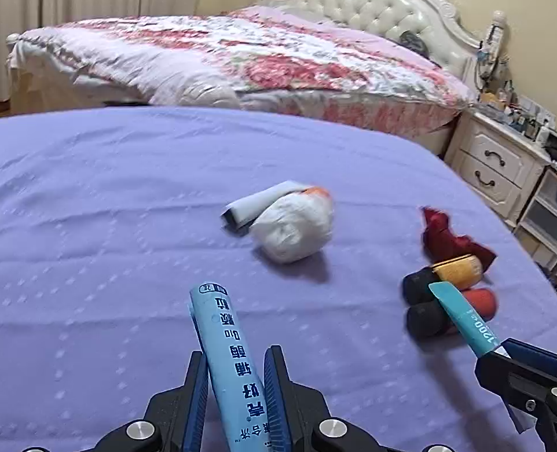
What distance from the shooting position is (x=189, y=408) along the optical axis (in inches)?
3.23

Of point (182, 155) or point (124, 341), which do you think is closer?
point (124, 341)

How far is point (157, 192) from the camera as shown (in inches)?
10.04

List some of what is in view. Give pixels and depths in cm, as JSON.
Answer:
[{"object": "purple sheet", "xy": [28, 244], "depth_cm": 18.4}, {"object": "light blue sachet", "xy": [231, 378], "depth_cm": 10.5}]

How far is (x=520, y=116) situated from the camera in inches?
64.63

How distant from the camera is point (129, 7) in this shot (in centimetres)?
229.7

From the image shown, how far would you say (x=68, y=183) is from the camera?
0.804ft

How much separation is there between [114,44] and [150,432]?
919 millimetres

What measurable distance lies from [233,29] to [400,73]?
2.387 feet

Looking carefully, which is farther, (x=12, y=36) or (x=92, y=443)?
(x=12, y=36)

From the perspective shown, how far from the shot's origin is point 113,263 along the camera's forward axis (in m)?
0.19

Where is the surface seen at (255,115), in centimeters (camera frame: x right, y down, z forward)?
(-2.6, -13.9, 43.0)

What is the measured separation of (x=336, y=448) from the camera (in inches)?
2.66

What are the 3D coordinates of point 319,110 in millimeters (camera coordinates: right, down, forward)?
(94, -259, 762)

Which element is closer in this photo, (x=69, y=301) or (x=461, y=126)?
(x=69, y=301)

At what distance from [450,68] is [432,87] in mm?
792

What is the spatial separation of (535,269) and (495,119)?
1.72m

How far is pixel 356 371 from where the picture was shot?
16.5 centimetres
